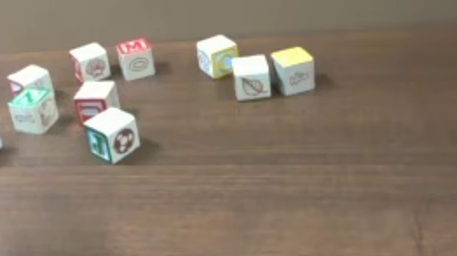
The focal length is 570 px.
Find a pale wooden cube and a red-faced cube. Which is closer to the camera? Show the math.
Pale wooden cube: pixel (110, 128), depth ≈ 44.2 cm
Red-faced cube: pixel (95, 96), depth ≈ 48.9 cm
Compare the depths: 44.2 < 48.9
Closer: pale wooden cube
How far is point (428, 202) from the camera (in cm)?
36.1
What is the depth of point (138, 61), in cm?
57.0
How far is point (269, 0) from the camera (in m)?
0.618
